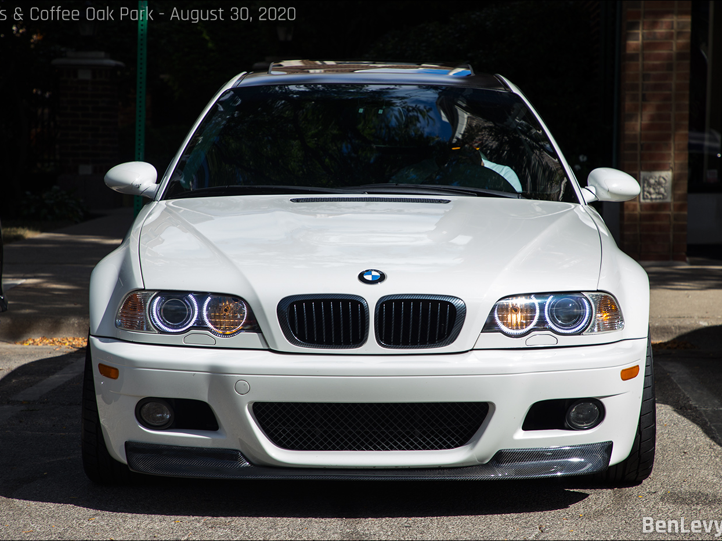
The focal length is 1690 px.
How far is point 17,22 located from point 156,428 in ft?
71.8

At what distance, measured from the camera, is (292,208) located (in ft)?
22.1

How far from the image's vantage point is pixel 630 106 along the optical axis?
1650 centimetres

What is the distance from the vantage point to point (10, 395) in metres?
9.10

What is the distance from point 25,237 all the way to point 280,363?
1696 centimetres

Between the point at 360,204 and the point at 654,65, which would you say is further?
the point at 654,65

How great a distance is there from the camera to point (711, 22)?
67.9ft

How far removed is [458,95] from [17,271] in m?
8.38

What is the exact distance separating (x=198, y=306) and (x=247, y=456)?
0.52 metres

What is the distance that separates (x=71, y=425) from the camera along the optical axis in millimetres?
8118

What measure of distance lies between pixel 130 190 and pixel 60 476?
1.52 m

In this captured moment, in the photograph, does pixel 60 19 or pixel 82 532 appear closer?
pixel 82 532

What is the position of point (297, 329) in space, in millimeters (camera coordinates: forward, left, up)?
(5470, 206, -192)

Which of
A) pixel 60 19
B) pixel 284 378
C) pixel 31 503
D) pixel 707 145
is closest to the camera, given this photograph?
pixel 284 378

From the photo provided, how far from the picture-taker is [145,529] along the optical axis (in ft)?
19.2

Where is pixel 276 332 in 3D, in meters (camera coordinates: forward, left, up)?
(5.44, 0.27, -0.20)

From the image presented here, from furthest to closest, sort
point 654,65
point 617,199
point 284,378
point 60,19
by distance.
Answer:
point 60,19 > point 654,65 > point 617,199 > point 284,378

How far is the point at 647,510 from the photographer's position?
6146mm

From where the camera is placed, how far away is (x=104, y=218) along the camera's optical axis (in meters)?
27.5

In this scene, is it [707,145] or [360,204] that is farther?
[707,145]

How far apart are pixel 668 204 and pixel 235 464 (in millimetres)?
11788

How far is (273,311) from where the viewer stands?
5.45 metres

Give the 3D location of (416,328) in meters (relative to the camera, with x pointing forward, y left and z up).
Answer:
(5.47, -0.18, -0.19)
